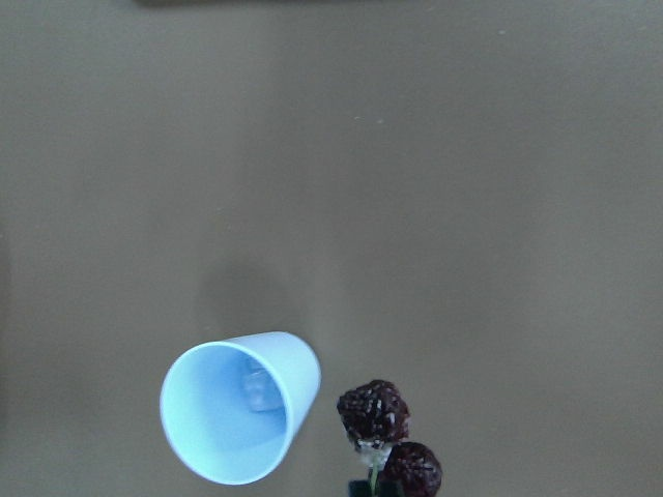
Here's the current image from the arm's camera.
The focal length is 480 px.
> Compute the depth of the spot at [470, 285] in camera coordinates. (Unit: cm)
29.4 cm.
> For the log: distance between the spot at [470, 285] and the spot at [346, 232] in cm?
8.5 cm.
> Find the depth of the spot at [369, 146]. (Unit: cm)
31.0 cm.
> please estimate depth for the spot at [26, 34]
(Unit: cm)
39.1 cm.
> Of the spot at [346, 232] and the spot at [98, 159], which lies nearer to the camera?
The spot at [346, 232].
